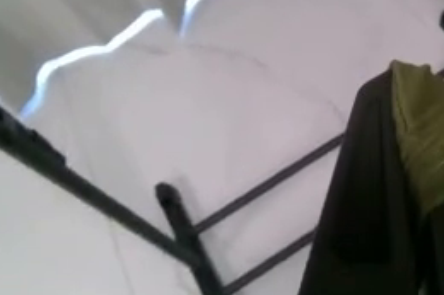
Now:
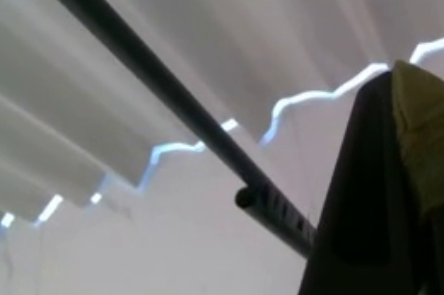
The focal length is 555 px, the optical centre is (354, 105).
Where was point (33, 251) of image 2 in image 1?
out of view
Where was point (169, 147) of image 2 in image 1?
out of view
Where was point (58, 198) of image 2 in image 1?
out of view
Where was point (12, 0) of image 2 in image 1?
out of view
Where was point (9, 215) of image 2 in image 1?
out of view
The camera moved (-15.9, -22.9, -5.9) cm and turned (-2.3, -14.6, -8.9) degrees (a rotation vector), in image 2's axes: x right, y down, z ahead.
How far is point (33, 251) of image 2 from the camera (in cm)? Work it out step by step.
In image 1: out of view, so can't triangulate
Estimated depth: about 151.9 cm
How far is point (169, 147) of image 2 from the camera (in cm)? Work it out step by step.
In image 1: out of view, so can't triangulate
Estimated depth: about 156.6 cm
